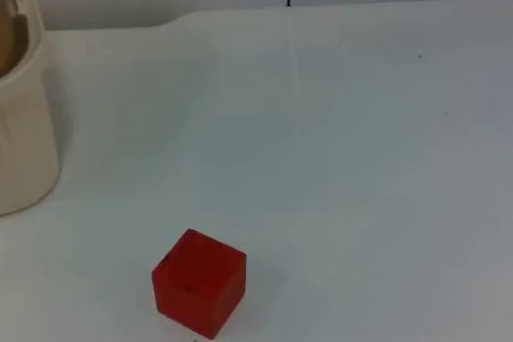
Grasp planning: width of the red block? 6.7 centimetres
